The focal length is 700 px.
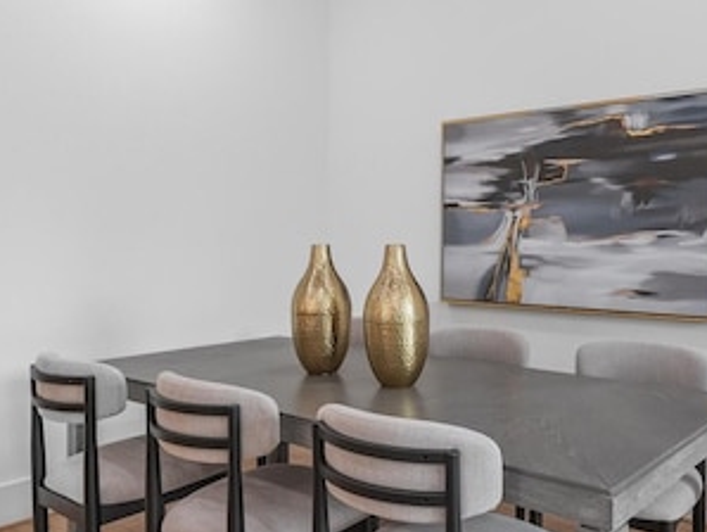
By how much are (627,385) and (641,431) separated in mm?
494

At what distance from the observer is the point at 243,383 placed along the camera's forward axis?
226cm

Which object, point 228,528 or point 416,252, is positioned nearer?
point 228,528

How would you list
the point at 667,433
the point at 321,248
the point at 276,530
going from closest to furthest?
1. the point at 667,433
2. the point at 276,530
3. the point at 321,248

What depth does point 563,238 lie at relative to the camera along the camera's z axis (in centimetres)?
312

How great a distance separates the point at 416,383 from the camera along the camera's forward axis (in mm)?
2186

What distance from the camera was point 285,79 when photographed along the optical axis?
4156mm

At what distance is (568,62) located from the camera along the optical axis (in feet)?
10.3

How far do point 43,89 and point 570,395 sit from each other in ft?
8.48

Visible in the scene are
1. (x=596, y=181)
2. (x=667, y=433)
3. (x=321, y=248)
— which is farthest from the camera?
(x=596, y=181)

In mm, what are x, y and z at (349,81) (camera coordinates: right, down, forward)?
(10, -1106, 4232)

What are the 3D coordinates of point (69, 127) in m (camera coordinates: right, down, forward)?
(-1.21, -0.62, 3.34)

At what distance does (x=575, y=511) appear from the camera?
1288mm

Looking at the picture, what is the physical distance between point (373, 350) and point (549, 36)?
194cm

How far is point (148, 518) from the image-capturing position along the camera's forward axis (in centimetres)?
205

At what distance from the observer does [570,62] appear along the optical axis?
3138 mm

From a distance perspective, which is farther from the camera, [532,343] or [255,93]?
[255,93]

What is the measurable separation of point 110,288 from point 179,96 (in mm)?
1008

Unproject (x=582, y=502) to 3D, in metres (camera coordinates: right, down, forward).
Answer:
(0.43, 0.44, 1.27)

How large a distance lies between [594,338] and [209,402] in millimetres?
1946

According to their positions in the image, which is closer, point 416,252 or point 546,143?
point 546,143

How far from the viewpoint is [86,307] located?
3.42 metres

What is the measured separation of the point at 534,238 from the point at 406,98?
117 cm
